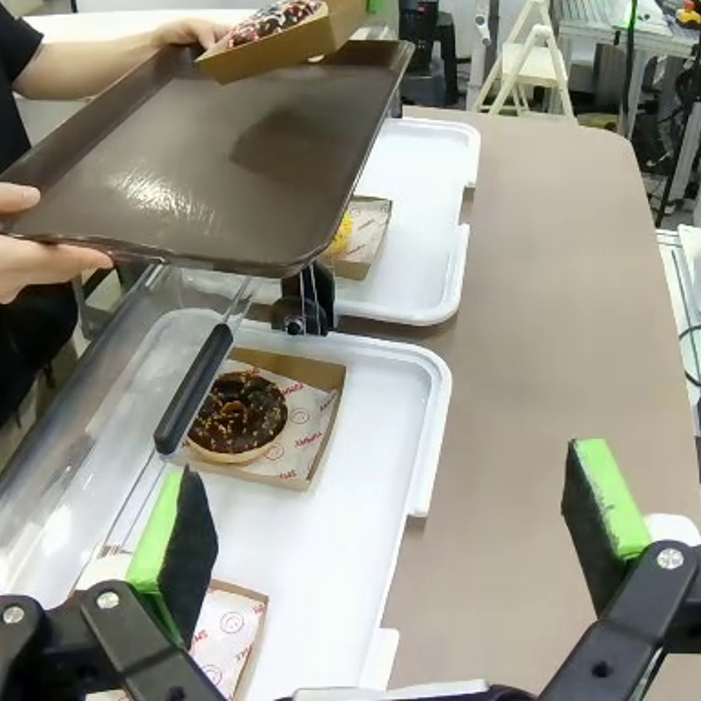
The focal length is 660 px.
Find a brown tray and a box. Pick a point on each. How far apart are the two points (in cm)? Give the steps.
Brown tray: pixel (117, 173), depth ≈ 49.4 cm
Box: pixel (323, 35), depth ≈ 52.2 cm
Gap across the image ≈ 20.0 cm
Depth gap = 52.2 − 49.4 = 2.8 cm
Total distance = √(gap across the image² + depth gap²) = √(20.0² + 2.8²) = 20.2 cm
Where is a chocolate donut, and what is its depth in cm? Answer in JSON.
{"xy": [243, 417], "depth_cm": 55.4}
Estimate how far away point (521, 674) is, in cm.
39.6
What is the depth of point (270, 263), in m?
0.389
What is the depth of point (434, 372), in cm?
59.9
